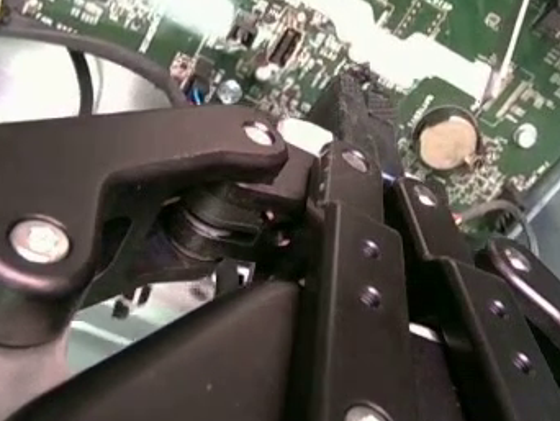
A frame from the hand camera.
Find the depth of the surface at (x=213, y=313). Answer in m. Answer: The camera is 0.083 metres from the surface at (x=213, y=313).
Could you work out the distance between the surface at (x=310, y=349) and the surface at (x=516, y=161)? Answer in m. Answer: Around 0.169 metres.
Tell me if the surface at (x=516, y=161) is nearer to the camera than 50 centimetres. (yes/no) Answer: Yes
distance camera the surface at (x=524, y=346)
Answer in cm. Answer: 9.2 centimetres.
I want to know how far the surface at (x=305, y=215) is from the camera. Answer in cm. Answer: Depth: 11.6 centimetres.
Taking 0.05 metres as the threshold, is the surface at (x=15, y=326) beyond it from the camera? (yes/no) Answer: Yes
